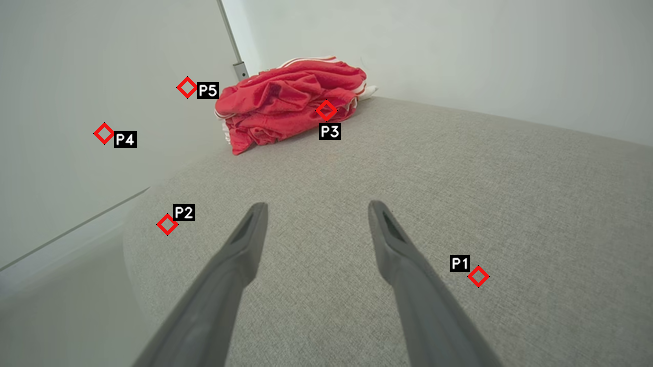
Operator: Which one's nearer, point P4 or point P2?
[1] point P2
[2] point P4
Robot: 1
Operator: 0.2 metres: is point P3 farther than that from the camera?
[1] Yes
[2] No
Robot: 1
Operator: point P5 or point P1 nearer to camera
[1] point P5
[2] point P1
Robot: 2
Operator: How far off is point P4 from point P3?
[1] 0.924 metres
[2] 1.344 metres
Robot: 1
